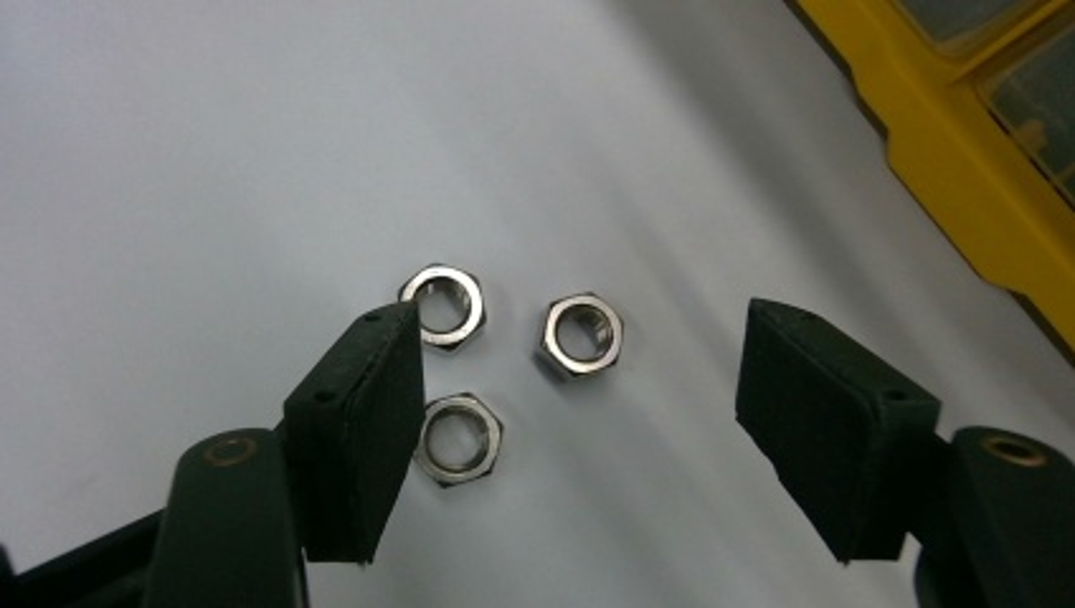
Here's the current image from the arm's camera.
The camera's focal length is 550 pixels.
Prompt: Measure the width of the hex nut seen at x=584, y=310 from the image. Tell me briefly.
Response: The real width of the hex nut seen at x=584, y=310 is roughly 2.1 cm.

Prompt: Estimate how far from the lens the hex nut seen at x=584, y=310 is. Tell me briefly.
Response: The hex nut seen at x=584, y=310 appears at a camera distance of 14.8 cm.

